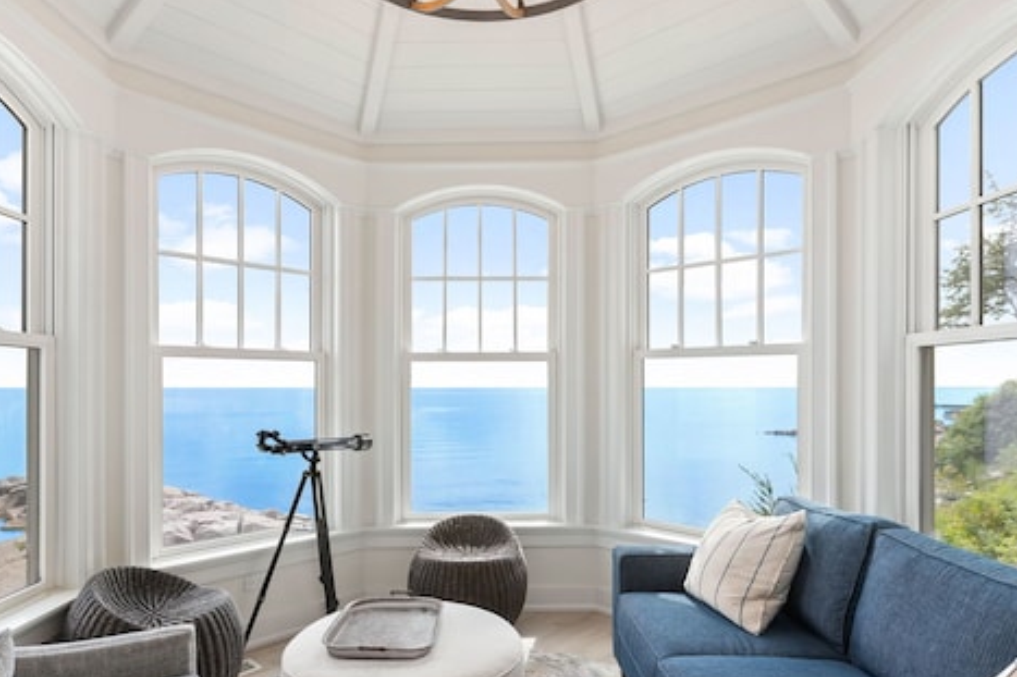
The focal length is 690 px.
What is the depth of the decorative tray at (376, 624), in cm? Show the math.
Endpoints: (327, 631), (438, 631)
Physical size: about 35.8 cm
Size in pixels = 438 - 327 = 111 px
Distance = focal length * physical size / size in pixels = 690 * 35.8 / 111 = 222.5 cm
